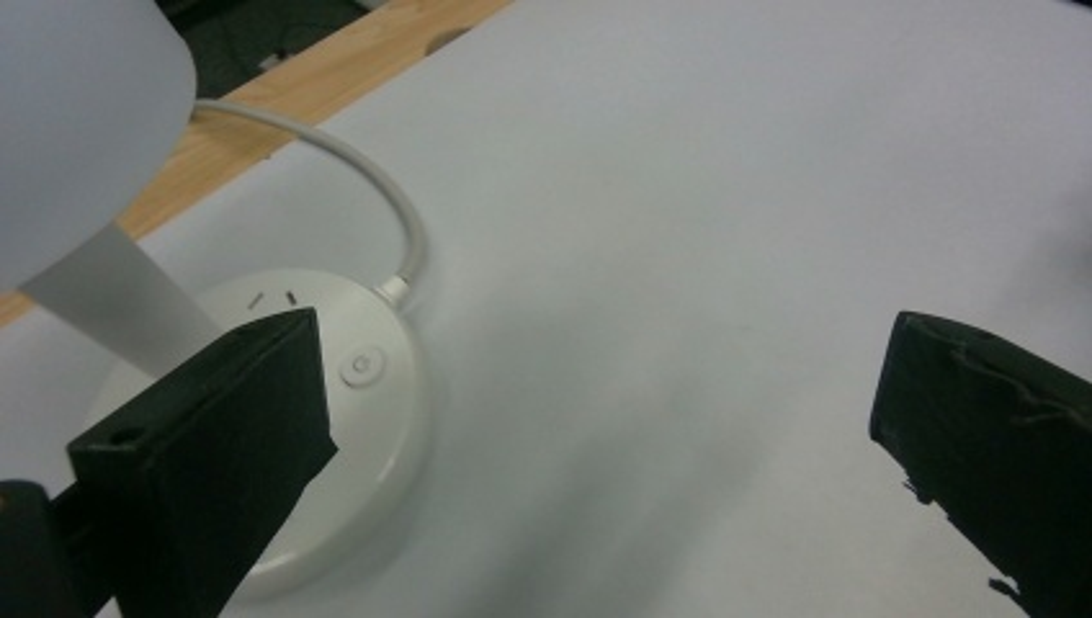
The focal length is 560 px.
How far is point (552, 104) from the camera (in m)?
0.314
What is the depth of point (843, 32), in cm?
34.4
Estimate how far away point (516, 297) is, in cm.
24.5
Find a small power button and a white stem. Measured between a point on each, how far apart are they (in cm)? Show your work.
Small power button: at (367, 361), depth ~ 19.7 cm
White stem: at (104, 289), depth ~ 12.3 cm
Gap across the image ~ 4.2 cm
Depth gap = 19.7 - 12.3 = 7.4 cm
Distance = sqrt(gap across the image**2 + depth gap**2) = sqrt(4.2**2 + 7.4**2) = 8.5 cm
